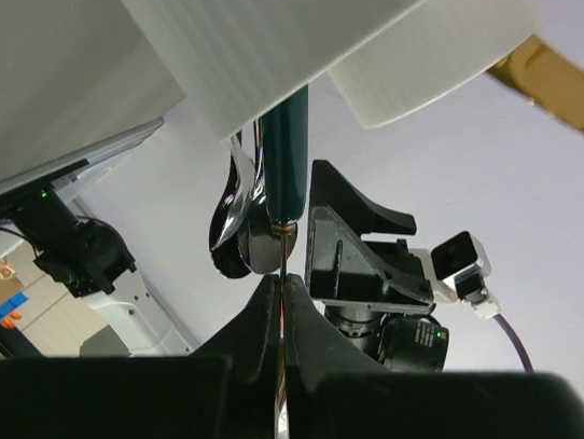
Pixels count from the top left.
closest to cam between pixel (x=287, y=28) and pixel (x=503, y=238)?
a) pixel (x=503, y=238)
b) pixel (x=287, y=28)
b)
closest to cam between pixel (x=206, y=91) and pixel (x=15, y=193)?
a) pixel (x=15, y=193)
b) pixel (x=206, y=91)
b)
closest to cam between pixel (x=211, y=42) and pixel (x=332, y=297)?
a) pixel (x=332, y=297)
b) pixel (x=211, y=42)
b)
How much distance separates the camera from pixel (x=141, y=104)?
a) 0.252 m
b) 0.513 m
b)
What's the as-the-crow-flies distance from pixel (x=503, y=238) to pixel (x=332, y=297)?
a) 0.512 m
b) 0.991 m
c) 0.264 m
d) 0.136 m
a)
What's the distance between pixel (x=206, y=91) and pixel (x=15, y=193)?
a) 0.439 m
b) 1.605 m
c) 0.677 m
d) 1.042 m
a)
